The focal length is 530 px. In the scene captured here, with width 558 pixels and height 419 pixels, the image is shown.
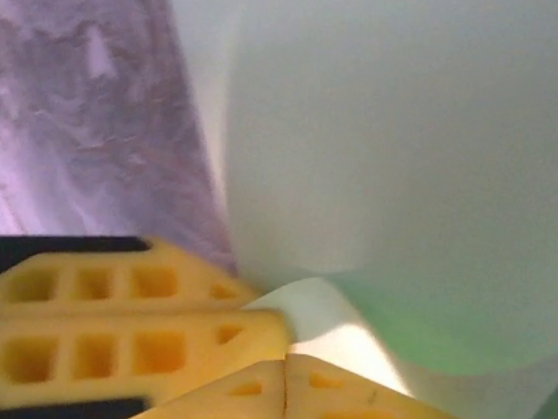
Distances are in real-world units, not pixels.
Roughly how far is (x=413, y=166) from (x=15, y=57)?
9.07 inches

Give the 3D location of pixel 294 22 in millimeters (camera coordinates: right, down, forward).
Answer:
(3, -35, 96)

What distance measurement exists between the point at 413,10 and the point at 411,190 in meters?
0.03

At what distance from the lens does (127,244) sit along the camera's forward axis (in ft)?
0.41

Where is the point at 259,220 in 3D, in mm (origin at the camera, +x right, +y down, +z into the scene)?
(-5, 2, 122)

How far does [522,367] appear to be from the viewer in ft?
0.26

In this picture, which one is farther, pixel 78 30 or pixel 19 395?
pixel 78 30

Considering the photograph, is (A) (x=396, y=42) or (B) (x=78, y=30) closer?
(A) (x=396, y=42)

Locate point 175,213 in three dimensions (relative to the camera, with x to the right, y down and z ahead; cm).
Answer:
(-3.0, 0.1, 15.6)

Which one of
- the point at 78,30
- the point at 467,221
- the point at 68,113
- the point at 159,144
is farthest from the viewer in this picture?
the point at 68,113

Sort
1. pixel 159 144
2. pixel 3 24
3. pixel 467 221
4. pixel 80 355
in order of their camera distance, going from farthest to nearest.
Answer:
1. pixel 3 24
2. pixel 159 144
3. pixel 80 355
4. pixel 467 221

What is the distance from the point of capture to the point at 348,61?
0.291ft

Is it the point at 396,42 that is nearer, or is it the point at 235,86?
the point at 396,42

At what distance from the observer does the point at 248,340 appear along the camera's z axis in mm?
109

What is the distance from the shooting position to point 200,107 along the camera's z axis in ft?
0.43

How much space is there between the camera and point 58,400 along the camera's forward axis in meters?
0.09

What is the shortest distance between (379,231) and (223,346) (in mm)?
39

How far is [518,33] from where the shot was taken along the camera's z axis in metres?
0.07

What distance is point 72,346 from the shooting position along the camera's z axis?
102 millimetres

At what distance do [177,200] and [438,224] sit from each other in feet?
0.29

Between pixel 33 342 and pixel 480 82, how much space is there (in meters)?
0.09

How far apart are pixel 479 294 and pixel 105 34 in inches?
5.32

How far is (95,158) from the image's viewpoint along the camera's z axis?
197mm
